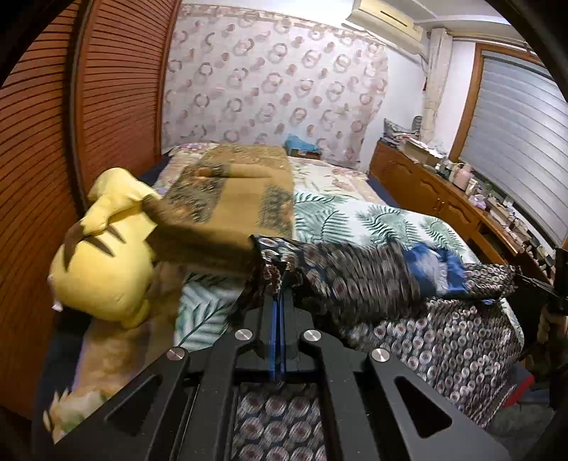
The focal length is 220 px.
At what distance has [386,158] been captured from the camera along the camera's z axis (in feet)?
6.605

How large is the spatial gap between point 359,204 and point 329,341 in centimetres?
43.1

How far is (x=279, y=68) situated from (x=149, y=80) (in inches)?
53.59

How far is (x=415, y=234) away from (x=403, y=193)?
166.2cm

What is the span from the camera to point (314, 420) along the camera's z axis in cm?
13.2

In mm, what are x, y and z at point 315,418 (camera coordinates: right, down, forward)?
(30, 148, 133)

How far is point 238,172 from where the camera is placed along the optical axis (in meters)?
0.320

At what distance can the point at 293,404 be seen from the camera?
0.141 metres

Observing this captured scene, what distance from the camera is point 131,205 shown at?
0.407 m

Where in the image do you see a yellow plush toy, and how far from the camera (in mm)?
(107,262), 312 mm

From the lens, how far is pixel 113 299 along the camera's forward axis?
0.306 meters

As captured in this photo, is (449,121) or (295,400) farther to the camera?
(449,121)

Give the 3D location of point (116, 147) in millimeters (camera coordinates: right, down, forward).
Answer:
(-611, -344, 609)

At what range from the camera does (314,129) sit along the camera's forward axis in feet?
6.512

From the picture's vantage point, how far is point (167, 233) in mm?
202

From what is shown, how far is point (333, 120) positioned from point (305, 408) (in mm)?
2297

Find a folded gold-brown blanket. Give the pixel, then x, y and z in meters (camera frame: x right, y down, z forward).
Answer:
(227, 199), at (-0.066, -0.051, 0.277)

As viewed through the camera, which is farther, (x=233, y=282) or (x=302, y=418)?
(x=233, y=282)

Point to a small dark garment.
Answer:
[408, 280]

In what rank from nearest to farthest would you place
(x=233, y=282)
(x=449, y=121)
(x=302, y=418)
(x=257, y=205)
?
(x=302, y=418), (x=233, y=282), (x=257, y=205), (x=449, y=121)
